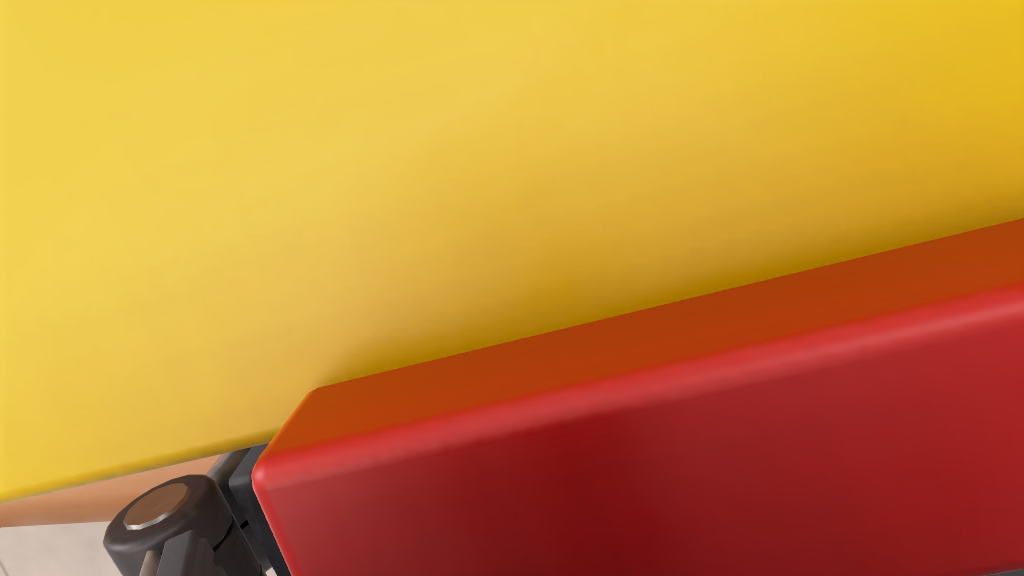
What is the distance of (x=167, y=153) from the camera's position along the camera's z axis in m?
0.056

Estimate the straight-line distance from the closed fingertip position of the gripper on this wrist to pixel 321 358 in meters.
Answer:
0.099

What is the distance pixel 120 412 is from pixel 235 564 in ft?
0.145

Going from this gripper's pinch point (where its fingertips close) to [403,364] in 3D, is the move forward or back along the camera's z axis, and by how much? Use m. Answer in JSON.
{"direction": "back", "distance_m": 0.091}

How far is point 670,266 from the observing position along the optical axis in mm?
55

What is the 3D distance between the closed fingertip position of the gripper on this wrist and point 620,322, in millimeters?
99

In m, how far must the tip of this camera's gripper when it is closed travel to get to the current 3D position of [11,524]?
0.155

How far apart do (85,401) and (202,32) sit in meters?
0.033

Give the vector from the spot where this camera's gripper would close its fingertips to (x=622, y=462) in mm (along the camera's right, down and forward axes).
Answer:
(-12, -18, -103)

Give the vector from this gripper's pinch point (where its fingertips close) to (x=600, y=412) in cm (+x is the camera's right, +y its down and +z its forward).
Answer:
(-1.3, -2.1, -10.4)

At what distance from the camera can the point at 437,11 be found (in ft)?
0.168

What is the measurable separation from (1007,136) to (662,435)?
0.104 feet

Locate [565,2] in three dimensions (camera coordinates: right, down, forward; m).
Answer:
(0.004, -0.019, 0.050)

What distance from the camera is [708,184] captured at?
53 mm

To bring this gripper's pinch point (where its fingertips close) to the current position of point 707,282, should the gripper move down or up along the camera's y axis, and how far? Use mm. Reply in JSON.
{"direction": "up", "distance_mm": 30}

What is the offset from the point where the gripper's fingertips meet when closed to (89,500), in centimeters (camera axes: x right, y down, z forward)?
(-12.2, 2.3, 3.1)
